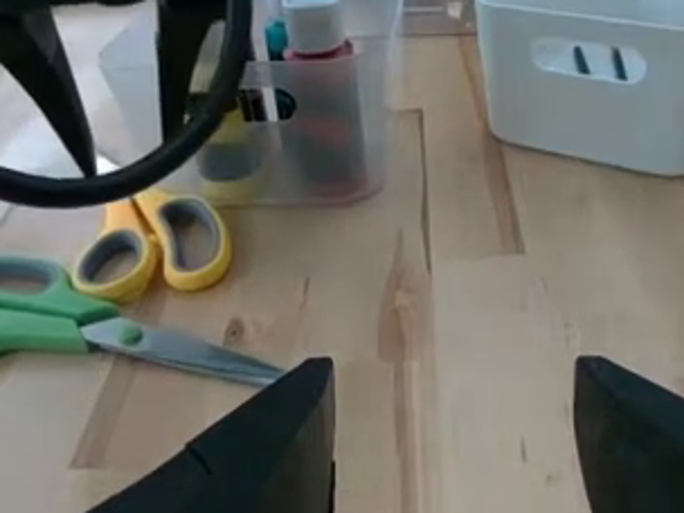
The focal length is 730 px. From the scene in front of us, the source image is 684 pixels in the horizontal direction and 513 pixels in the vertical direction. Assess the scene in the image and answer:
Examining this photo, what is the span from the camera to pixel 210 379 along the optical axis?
29.2cm

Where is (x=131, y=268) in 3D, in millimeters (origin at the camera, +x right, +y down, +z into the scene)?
(-100, 6, 356)

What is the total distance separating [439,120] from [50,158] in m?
0.240

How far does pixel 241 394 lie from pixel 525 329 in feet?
0.378

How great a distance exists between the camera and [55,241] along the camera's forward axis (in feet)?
1.257

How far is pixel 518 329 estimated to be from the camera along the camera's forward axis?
292 mm

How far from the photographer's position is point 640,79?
13.19 inches

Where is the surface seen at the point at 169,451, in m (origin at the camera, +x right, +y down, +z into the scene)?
(-0.061, 0.070, 0.265)

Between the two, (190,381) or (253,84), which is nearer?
(190,381)

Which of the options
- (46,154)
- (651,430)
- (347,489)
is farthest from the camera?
(46,154)

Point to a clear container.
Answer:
(338, 70)

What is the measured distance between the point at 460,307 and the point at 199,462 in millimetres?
243

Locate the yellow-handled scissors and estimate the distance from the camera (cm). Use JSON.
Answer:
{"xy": [165, 244], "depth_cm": 35.5}

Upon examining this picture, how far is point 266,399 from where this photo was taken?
0.089m

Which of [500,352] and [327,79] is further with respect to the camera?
[327,79]

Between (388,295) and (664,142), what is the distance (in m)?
0.160

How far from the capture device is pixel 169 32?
0.281 metres

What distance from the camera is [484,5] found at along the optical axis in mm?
363

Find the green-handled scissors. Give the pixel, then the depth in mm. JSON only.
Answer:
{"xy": [25, 313], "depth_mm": 321}

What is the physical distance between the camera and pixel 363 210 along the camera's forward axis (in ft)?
1.225
